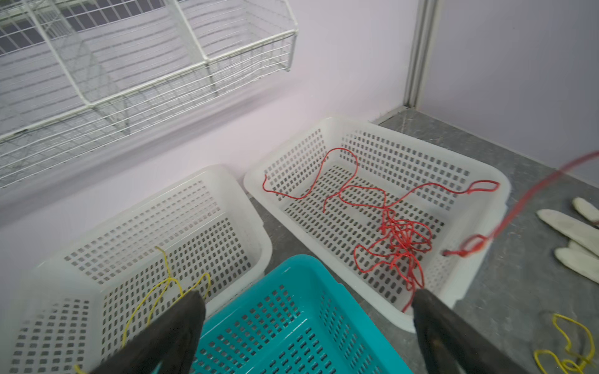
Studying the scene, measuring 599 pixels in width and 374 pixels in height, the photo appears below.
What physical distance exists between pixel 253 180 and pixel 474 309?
38.4cm

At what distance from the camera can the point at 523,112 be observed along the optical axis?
46.5cm

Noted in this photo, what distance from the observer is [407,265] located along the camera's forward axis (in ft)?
1.10

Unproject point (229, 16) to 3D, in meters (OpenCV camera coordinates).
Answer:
(-0.117, -0.248, 0.333)

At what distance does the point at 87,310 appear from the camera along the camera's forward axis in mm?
368

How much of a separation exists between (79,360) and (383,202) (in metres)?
0.55

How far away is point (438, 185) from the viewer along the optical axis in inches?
14.31

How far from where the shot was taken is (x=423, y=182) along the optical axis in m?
0.39

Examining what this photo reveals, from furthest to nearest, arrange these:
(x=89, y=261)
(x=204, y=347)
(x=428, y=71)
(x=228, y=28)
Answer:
1. (x=428, y=71)
2. (x=89, y=261)
3. (x=228, y=28)
4. (x=204, y=347)

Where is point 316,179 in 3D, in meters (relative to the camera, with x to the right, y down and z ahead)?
(0.031, -0.009, 0.491)

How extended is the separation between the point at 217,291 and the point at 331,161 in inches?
13.75

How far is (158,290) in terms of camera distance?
0.38m

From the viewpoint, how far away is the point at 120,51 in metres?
0.29

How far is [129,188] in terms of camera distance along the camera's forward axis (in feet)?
1.29

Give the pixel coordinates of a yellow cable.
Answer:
(170, 279)

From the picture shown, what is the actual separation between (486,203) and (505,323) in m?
0.15

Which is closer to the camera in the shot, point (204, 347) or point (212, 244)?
point (204, 347)

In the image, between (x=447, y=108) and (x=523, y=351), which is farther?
(x=447, y=108)
